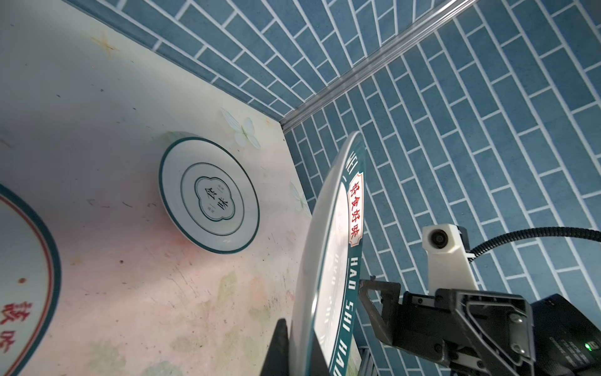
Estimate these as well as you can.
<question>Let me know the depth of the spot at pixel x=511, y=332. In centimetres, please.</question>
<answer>14.3 centimetres</answer>
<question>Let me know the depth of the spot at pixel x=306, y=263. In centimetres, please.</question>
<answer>7.7 centimetres</answer>
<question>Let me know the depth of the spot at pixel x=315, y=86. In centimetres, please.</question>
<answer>63.6 centimetres</answer>
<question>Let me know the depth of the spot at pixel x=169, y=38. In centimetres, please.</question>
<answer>36.3 centimetres</answer>
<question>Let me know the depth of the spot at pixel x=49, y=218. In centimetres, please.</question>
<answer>18.4 centimetres</answer>
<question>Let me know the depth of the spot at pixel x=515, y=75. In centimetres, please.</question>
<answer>47.1 centimetres</answer>
